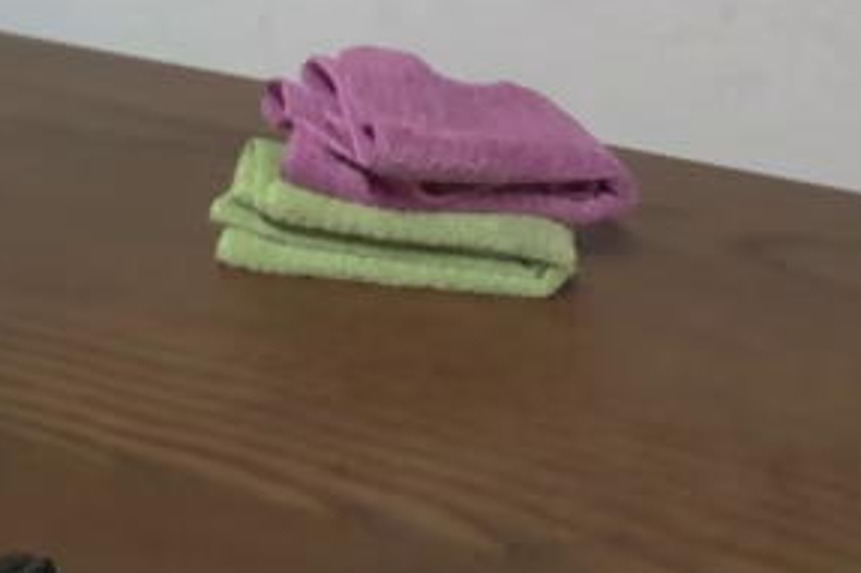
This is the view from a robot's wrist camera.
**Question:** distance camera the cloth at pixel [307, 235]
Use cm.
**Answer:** 43.7 cm

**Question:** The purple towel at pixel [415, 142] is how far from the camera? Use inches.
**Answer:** 16.5 in

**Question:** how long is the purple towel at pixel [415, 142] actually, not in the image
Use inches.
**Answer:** 6.8 in

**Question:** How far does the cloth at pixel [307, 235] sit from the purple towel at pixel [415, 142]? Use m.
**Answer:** 0.066 m

